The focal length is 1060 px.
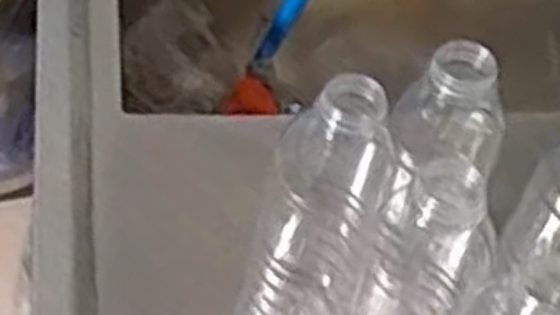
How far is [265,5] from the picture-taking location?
1.346 metres

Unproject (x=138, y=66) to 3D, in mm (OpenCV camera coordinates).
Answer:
(-160, -103, 1186)

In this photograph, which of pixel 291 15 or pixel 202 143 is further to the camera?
pixel 291 15

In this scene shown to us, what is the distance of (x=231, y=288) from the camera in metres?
0.639

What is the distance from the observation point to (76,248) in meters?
0.635

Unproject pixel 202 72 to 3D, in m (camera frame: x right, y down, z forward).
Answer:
(-0.091, -0.101, 1.249)

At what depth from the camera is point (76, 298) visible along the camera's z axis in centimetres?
61.3

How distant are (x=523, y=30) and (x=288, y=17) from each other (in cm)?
27.3

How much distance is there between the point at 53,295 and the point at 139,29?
653mm

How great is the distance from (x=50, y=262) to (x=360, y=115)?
0.230 m

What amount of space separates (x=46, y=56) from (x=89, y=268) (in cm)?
19.6

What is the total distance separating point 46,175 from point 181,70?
57.4cm

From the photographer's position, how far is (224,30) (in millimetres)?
1310

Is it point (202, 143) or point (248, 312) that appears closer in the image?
point (248, 312)

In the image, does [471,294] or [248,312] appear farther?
[248,312]

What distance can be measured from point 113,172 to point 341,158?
0.230 meters

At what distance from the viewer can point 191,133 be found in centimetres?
71.5

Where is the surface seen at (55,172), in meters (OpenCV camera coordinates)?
(-0.144, 0.010, 0.668)

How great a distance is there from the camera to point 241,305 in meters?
0.628

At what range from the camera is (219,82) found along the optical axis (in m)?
1.262

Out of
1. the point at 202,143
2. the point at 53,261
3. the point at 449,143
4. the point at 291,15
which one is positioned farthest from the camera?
the point at 291,15

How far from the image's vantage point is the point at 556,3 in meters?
1.044

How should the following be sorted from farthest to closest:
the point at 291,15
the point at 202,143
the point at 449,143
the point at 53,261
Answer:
the point at 291,15
the point at 202,143
the point at 53,261
the point at 449,143
